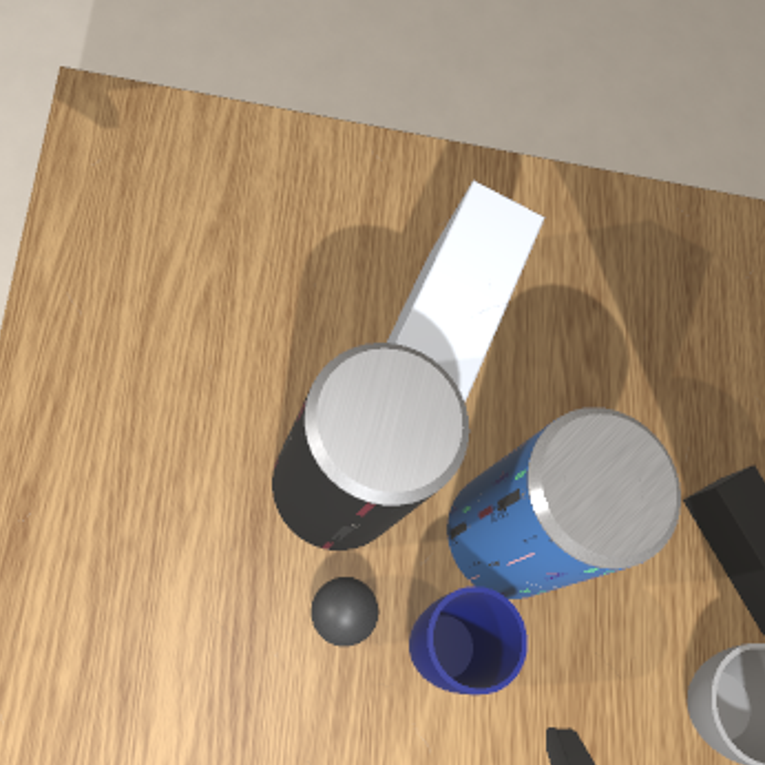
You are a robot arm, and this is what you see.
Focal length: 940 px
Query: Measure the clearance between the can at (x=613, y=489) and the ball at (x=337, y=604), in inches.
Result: 1.9 inches.
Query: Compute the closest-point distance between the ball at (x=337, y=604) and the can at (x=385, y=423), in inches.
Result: 0.6 inches.
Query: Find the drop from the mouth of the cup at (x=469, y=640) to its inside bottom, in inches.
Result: 2.1 inches.
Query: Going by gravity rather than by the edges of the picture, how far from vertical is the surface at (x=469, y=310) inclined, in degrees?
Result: 90 deg.
